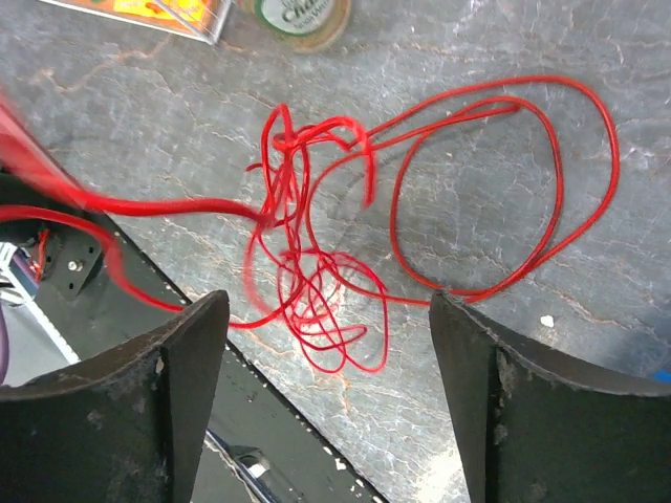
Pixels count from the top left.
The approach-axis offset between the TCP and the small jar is 0.186 m.
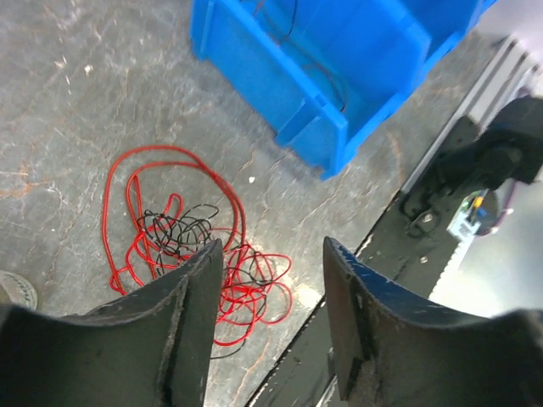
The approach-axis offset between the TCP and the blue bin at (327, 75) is 0.319 m.
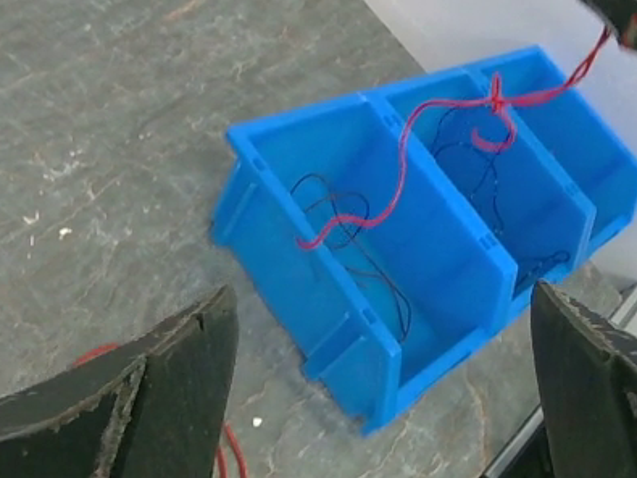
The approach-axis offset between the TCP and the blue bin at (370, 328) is 0.138 m.
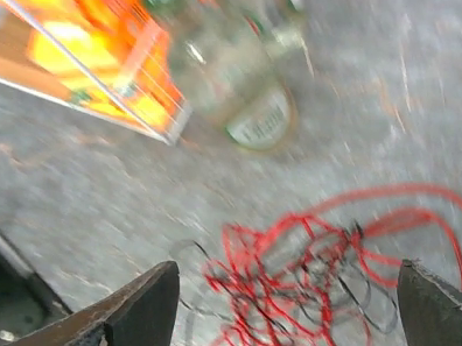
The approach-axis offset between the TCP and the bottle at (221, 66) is 0.168 m.
